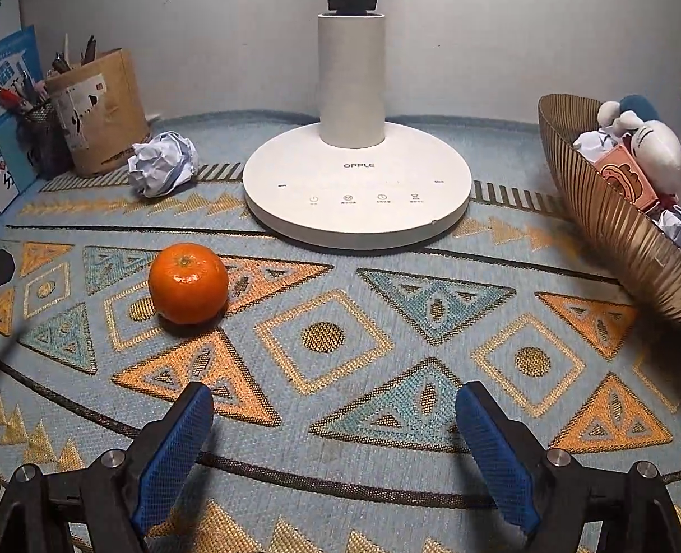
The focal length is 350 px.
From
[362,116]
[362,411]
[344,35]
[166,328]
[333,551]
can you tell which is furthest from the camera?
[362,116]

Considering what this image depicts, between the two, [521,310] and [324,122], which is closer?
[521,310]

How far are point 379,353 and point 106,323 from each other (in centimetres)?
14.8

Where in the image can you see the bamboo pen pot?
(103, 114)

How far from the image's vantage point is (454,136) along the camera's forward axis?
0.939 ft

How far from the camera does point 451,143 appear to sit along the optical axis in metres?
0.283

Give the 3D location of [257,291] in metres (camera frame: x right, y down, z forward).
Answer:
(-0.043, 0.007, 0.175)

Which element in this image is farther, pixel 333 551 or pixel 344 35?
pixel 344 35

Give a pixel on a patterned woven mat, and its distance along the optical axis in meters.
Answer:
[328,456], 0.118 meters

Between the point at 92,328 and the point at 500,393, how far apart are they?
212 millimetres

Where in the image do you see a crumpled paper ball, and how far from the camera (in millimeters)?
(163,163), 219 millimeters

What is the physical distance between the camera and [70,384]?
0.133 meters

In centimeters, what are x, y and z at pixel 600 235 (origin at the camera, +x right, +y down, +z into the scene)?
(13.5, -2.3, 14.2)

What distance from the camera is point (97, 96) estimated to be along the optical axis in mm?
232

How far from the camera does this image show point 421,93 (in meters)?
0.278

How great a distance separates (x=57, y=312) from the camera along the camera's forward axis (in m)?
0.166

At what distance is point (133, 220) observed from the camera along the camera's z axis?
0.224m

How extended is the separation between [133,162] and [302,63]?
172mm

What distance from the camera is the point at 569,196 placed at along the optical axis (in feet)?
0.528

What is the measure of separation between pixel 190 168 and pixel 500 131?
0.893ft
